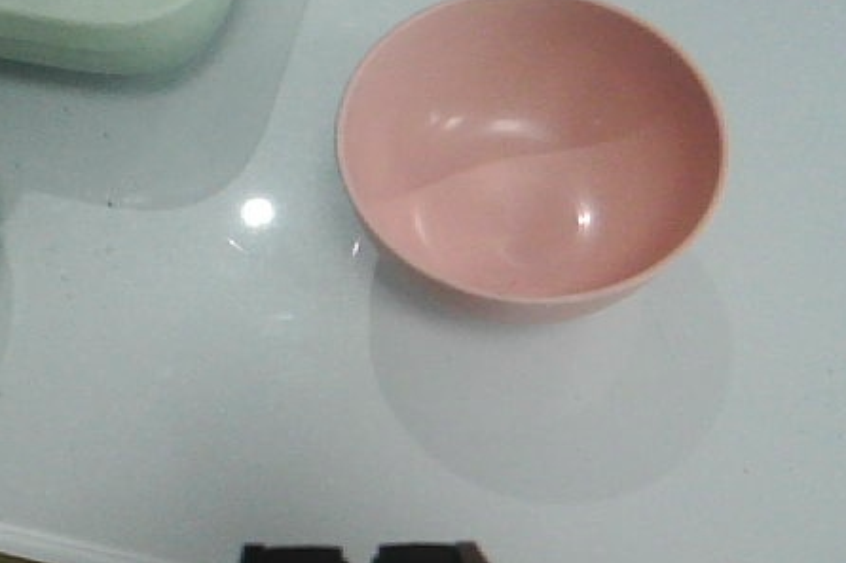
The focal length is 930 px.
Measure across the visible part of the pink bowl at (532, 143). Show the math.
True size ≈ 13.5 cm
Edge pixels: (344, 102), (717, 190)
Size in the image = sqrt((717 - 344)^2 + (190 - 102)^2) = 383 px
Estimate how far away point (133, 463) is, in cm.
34.4
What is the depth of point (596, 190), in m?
0.363
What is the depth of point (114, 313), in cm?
36.8
